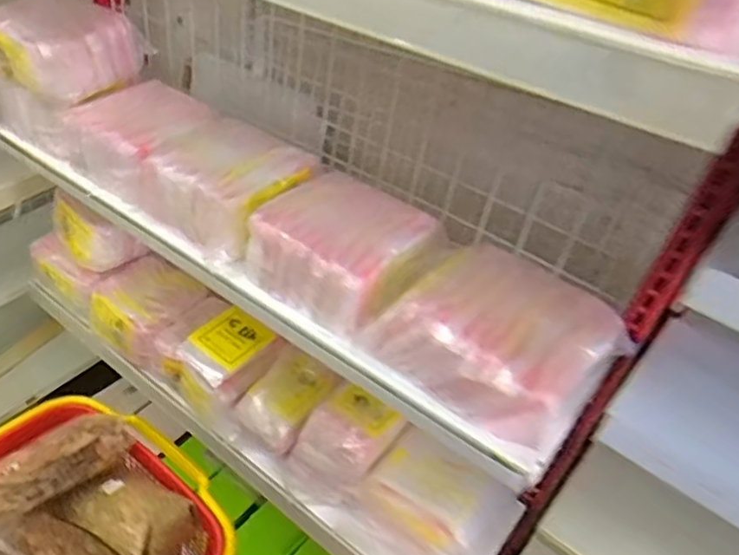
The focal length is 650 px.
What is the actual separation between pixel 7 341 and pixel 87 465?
106.9 centimetres

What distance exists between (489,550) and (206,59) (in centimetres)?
80.8

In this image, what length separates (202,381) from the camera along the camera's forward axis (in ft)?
3.08

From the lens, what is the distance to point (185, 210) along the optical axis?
2.527 feet

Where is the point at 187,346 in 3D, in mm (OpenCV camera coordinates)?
(-274, 103, 941)

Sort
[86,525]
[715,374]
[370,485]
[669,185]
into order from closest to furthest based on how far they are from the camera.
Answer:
[86,525] < [715,374] < [370,485] < [669,185]

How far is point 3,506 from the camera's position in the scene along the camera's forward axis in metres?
0.55

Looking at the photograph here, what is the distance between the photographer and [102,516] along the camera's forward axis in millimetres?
594

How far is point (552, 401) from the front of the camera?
60.0 centimetres

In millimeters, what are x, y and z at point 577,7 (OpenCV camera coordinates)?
(123, -165, 426)

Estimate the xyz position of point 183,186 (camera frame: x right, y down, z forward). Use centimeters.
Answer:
(-22.4, -10.9, 75.1)

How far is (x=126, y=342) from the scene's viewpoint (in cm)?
102.5

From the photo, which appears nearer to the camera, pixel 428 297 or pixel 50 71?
pixel 428 297

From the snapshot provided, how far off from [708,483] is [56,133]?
0.87m

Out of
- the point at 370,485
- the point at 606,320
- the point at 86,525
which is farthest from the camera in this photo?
the point at 370,485

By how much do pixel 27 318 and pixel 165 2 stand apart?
0.93m

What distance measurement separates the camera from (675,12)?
396 mm

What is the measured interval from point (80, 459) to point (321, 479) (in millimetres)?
380

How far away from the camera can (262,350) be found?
39.10 inches

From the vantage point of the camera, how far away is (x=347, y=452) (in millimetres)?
837

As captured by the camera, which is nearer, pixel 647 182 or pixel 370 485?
pixel 370 485

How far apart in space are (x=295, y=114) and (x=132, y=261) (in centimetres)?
39.6

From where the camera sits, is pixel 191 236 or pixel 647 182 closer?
pixel 191 236
